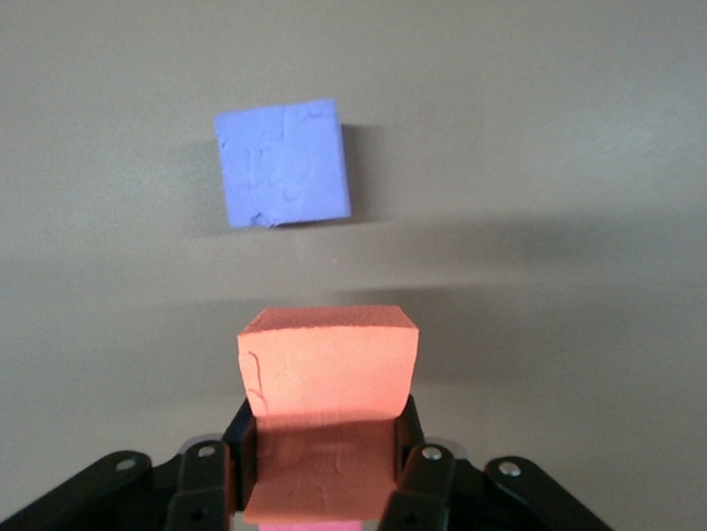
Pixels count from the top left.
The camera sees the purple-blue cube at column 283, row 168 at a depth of 217 mm.
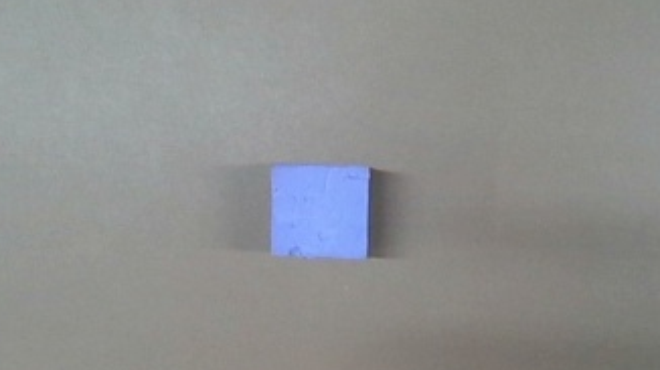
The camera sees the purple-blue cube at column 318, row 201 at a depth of 499 mm.
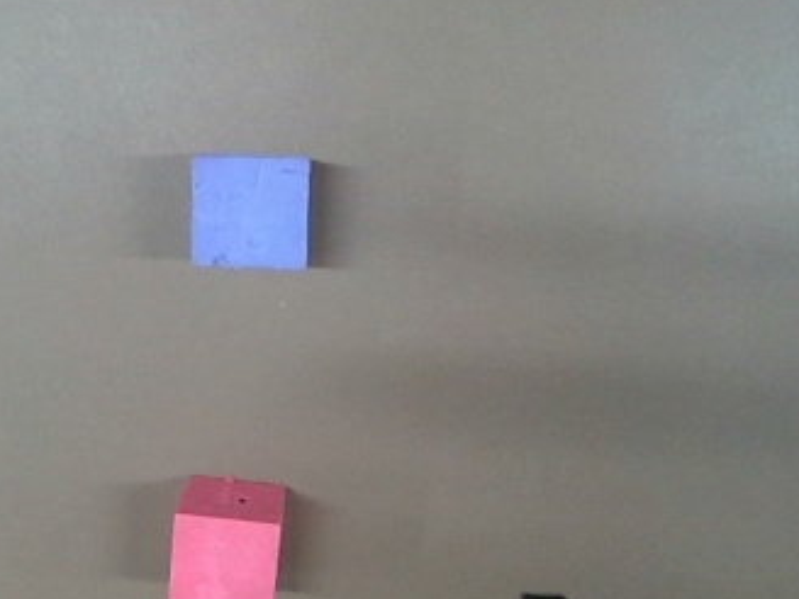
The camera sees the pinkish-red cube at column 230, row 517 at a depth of 529 mm.
